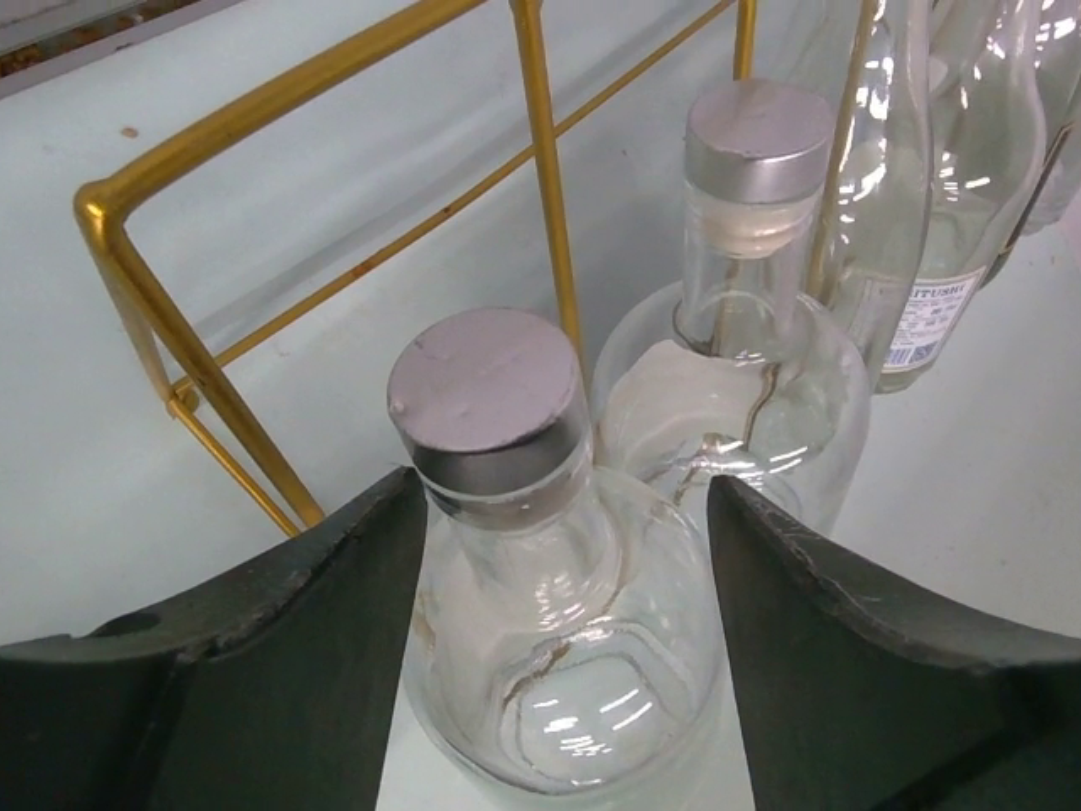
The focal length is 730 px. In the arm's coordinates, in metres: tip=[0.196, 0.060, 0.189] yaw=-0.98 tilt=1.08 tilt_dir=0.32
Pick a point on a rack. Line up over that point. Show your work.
Rack: pixel (110, 198)
Going straight down, the gripper lands at: (559, 493)
Error right in the picture ≈ -0.080 m
Error up in the picture ≈ 0.039 m
Picture right, in the arm's axes = (cos(yaw), sin(yaw)) = (cos(-0.98), sin(-0.98)) = (0.557, -0.830)
Picture up, in the arm's axes = (-sin(yaw), cos(yaw)) = (0.830, 0.557)
Move = error right × picture right + error up × picture up = -0.080 × (0.557, -0.830) + 0.039 × (0.830, 0.557) = (-0.012, 0.088) m
Goal = tip + move = (0.196, 0.060) + (-0.012, 0.088) = (0.184, 0.148) m
Distance to move = √((-0.012)² + 0.088²) = 0.089 m
Lined up to begin with (within 0.02 m)? 0.089 ≥ 0.02, so no
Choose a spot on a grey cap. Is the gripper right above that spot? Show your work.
Grey cap: pixel (762, 122)
Going straight down, the gripper lands at: (559, 493)
Error right in the picture ≈ 0.041 m
Error up in the picture ≈ 0.082 m
Picture right, in the arm's axes = (cos(yaw), sin(yaw)) = (cos(-0.98), sin(-0.98)) = (0.557, -0.830)
Picture up, in the arm's axes = (-sin(yaw), cos(yaw)) = (0.830, 0.557)
Move = error right × picture right + error up × picture up = 0.041 × (0.557, -0.830) + 0.082 × (0.830, 0.557) = (0.091, 0.012) m
Goal = tip + move = (0.196, 0.060) + (0.091, 0.012) = (0.287, 0.072) m
Distance to move = √(0.091² + 0.012²) = 0.092 m
Lined up (within 0.02 m)? 0.092 ≥ 0.02, so no
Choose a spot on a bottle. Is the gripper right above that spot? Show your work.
Bottle: pixel (563, 641)
Going straight down, the gripper lands at: (559, 493)
Error right in the picture ≈ 0.012 m
Error up in the picture ≈ -0.034 m
Picture right, in the arm's axes = (cos(yaw), sin(yaw)) = (cos(-0.98), sin(-0.98)) = (0.557, -0.830)
Picture up, in the arm's axes = (-sin(yaw), cos(yaw)) = (0.830, 0.557)
Move = error right × picture right + error up × picture up = 0.012 × (0.557, -0.830) + (-0.034) × (0.830, 0.557) = (-0.022, -0.029) m
Goal = tip + move = (0.196, 0.060) + (-0.022, -0.029) = (0.174, 0.031) m
Distance to move = √((-0.022)² + (-0.029)²) = 0.036 m
Lined up (within 0.02 m)? 0.036 ≥ 0.02, so no
